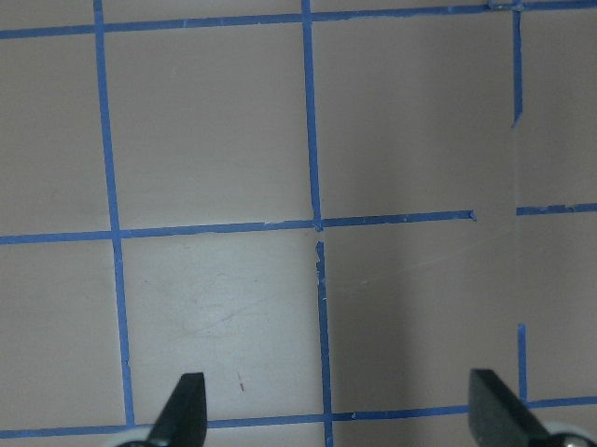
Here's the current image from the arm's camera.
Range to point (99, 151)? 50.4 centimetres.
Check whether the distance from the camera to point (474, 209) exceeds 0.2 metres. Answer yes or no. Yes.
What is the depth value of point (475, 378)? 14.0 centimetres.
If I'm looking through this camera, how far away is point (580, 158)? 51.0 centimetres.
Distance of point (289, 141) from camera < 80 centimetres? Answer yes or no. Yes.
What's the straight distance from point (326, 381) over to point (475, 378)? 41.0 centimetres.
